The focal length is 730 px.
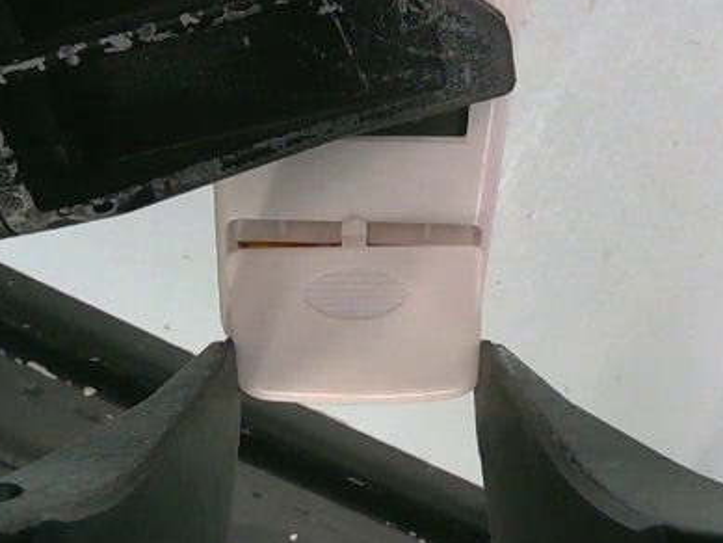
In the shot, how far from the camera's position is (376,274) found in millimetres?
135

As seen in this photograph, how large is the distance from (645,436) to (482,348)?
0.853 ft

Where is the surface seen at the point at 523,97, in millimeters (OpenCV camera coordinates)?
(68, -73, 304)

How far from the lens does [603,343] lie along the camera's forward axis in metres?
0.343

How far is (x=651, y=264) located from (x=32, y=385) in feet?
0.982

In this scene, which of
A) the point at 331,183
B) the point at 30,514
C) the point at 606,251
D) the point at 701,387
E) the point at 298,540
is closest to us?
the point at 30,514

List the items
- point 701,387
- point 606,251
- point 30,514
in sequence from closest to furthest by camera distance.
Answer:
point 30,514
point 606,251
point 701,387

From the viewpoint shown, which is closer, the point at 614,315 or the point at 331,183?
the point at 331,183

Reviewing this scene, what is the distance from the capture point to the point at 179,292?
1.108 feet

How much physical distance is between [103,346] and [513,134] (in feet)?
0.716

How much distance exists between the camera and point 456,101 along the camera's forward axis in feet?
0.386

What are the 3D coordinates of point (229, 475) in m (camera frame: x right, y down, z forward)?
(-0.023, 0.036, 0.127)

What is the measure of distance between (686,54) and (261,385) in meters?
0.245

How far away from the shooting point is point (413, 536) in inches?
15.10

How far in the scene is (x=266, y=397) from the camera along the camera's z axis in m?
0.143

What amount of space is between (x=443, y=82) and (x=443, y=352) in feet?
0.170

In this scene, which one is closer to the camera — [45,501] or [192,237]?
[45,501]

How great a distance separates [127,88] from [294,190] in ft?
0.108

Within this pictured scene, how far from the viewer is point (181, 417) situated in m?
0.101

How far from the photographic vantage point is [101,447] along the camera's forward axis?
0.300 feet

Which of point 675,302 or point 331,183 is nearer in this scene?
point 331,183

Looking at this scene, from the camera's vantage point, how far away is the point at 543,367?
349 mm

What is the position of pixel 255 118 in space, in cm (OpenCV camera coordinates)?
(-1.7, -2.4, 11.5)
